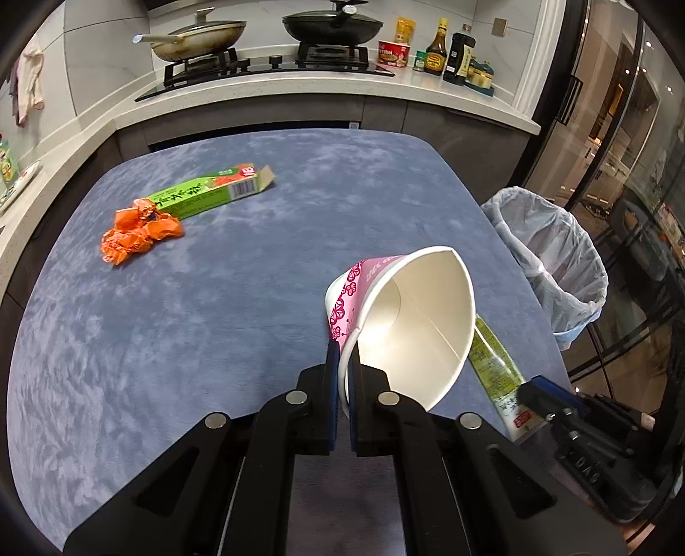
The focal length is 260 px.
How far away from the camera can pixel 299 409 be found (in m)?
0.073

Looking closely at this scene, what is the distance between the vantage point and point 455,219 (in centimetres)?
29.6

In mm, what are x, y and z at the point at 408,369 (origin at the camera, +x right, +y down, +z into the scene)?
(41, 57, 154)

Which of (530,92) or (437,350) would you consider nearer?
(437,350)

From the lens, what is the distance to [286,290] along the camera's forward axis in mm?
217

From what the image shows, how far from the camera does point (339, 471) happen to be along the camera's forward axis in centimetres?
13.7

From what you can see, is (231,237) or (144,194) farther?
(144,194)

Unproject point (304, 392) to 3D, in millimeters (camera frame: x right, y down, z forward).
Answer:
(-13, 38, 81)

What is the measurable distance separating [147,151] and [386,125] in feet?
2.189

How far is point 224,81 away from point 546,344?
0.797 metres

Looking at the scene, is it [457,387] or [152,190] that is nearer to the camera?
[457,387]

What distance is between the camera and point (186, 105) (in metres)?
0.446

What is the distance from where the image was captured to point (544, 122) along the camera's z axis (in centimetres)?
62.4

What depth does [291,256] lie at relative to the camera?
23.9cm

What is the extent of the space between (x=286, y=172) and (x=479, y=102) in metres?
0.646

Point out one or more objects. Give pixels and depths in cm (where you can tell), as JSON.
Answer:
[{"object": "bottle", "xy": [435, 53]}, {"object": "cup", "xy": [410, 324], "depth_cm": 16.8}]

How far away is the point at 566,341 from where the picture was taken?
0.248m

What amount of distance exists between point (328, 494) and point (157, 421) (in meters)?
0.134
